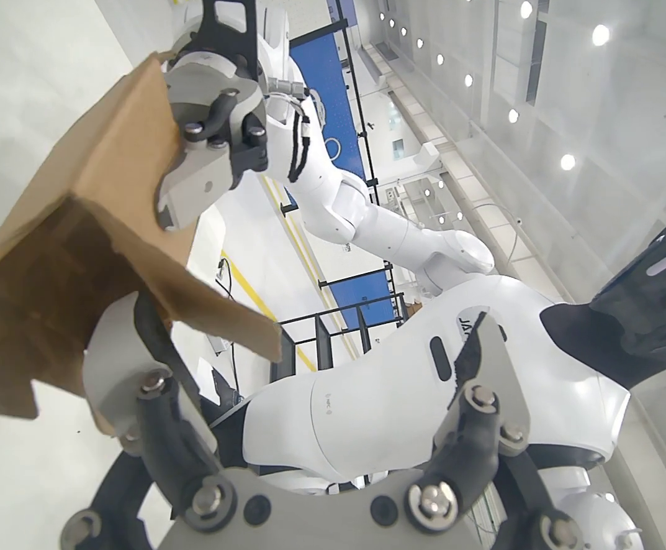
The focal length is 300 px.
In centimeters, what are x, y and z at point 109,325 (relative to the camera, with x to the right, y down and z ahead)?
(-6.9, 1.5, 8.6)

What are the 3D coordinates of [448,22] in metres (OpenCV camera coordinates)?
(1.969, -4.307, 5.199)

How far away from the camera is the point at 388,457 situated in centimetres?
47.0

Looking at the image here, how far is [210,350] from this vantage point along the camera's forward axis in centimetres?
154.4

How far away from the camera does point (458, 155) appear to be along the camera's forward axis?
5.80 meters

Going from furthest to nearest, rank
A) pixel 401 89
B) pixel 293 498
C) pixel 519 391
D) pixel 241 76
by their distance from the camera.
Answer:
1. pixel 401 89
2. pixel 241 76
3. pixel 519 391
4. pixel 293 498

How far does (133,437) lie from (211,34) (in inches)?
9.25

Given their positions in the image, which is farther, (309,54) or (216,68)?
(309,54)

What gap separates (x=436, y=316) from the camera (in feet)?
1.57

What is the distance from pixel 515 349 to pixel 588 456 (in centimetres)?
16.1

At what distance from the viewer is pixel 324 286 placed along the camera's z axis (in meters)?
4.40

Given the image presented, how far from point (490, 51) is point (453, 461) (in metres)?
6.17

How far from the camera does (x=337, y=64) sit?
2709 millimetres

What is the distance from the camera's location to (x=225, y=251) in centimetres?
203.9

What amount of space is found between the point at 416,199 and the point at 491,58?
7.821ft

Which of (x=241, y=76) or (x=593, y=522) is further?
(x=593, y=522)

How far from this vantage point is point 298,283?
3.50 metres

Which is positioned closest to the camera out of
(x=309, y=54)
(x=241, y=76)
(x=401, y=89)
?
(x=241, y=76)

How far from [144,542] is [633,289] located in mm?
550

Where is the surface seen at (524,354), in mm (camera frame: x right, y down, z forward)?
(251, 103, 379)

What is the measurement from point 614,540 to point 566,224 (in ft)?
16.10

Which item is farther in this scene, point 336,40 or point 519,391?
point 336,40

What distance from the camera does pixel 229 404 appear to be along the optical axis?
0.94m
